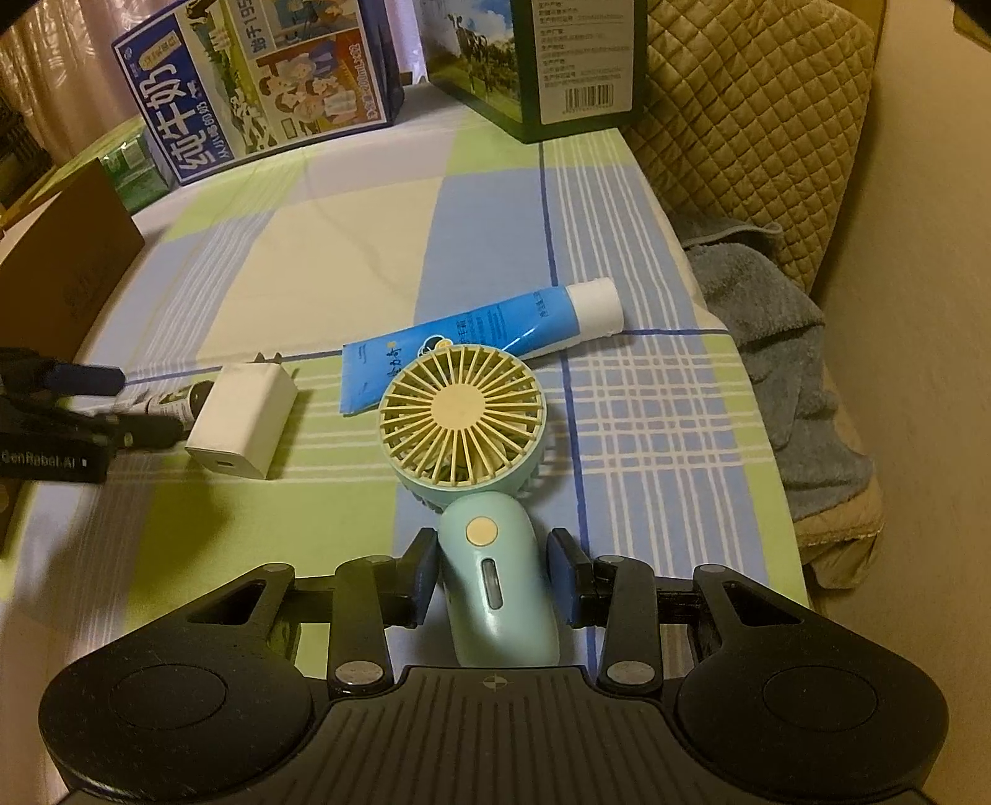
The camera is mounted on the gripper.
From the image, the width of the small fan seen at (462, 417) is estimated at 5 cm.
